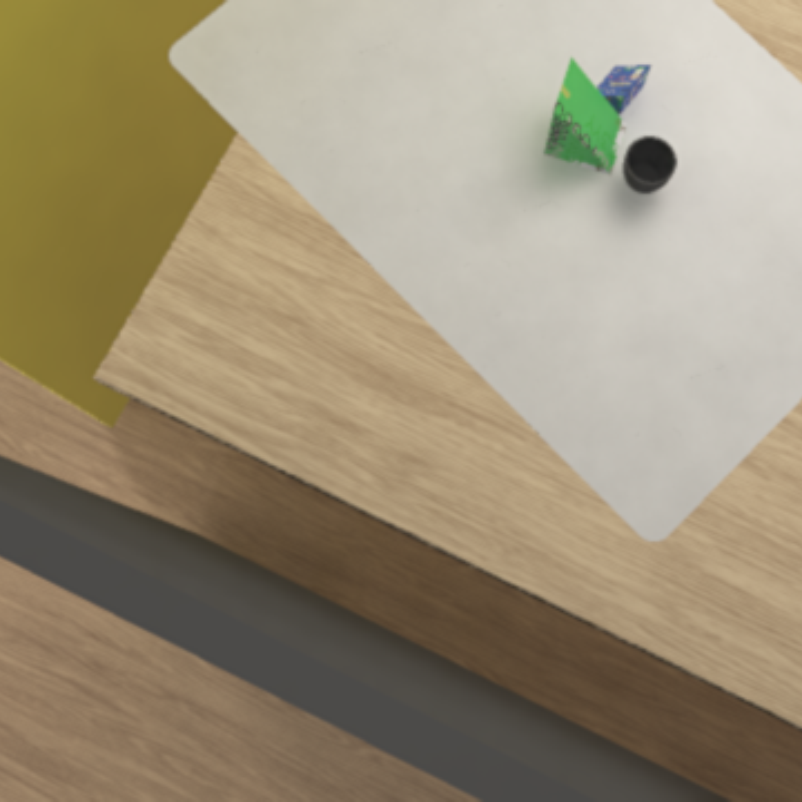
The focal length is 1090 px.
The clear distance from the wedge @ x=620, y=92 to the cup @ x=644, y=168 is 4.3 cm.
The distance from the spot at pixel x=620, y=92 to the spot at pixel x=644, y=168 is 7.5 cm.
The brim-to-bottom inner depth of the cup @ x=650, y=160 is 3.9 cm.
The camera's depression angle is 78 deg.
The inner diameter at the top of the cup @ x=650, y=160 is 4.4 cm.
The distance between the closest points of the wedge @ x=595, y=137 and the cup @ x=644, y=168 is 1.4 cm.
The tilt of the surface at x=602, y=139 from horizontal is 53 deg.
